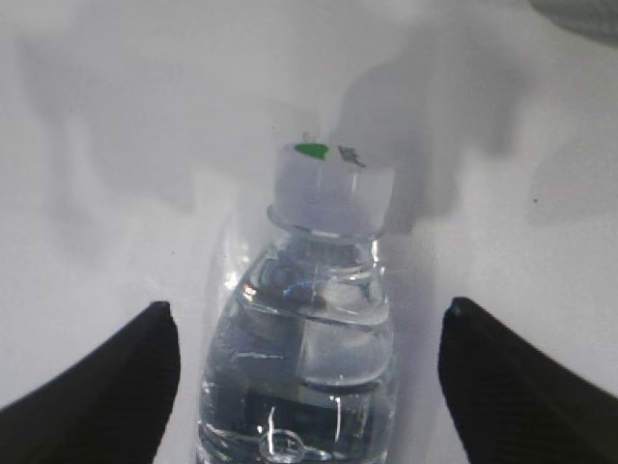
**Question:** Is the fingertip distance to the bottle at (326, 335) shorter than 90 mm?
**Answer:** yep

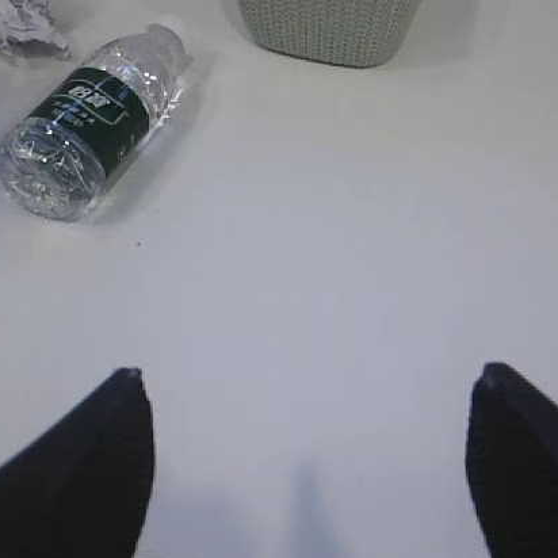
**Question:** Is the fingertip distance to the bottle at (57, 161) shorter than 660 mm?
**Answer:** yep

